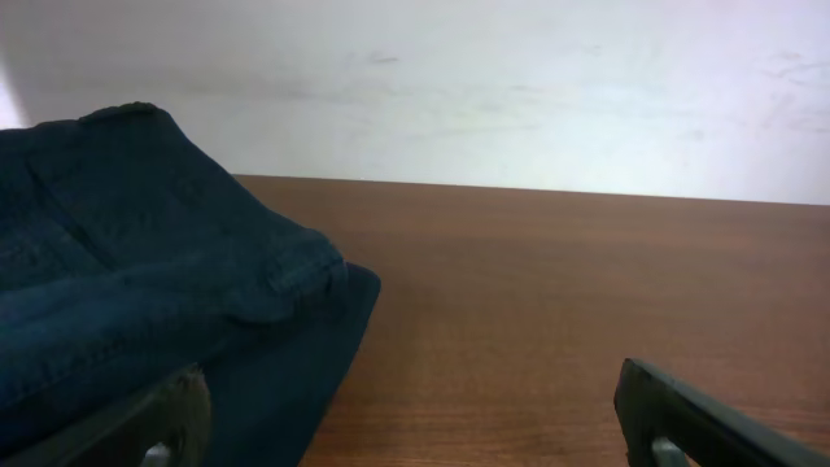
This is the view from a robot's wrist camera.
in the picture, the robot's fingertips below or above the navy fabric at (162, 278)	below
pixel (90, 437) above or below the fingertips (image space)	below
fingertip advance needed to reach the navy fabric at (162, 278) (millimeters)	88
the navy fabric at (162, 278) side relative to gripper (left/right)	left
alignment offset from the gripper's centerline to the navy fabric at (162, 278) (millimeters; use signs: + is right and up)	-113, -28
